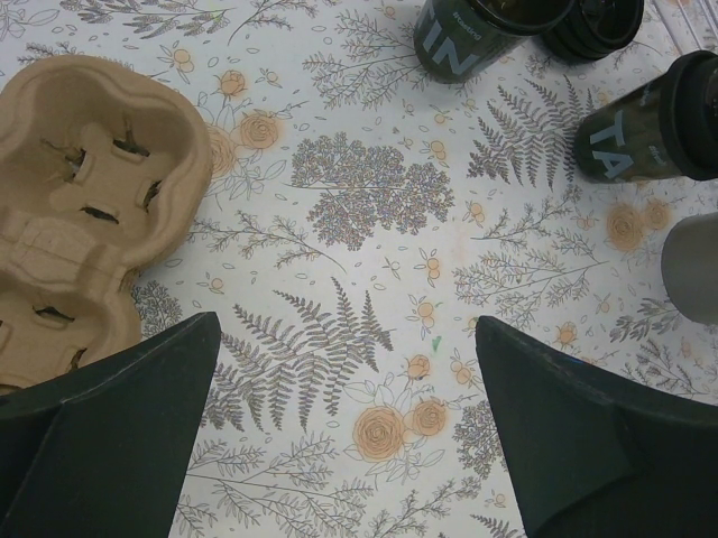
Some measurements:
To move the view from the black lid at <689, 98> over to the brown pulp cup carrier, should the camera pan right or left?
left
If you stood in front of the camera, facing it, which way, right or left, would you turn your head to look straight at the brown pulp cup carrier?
right
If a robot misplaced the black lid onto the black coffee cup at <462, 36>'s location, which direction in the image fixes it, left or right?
right
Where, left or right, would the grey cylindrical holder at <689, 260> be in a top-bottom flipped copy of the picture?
right
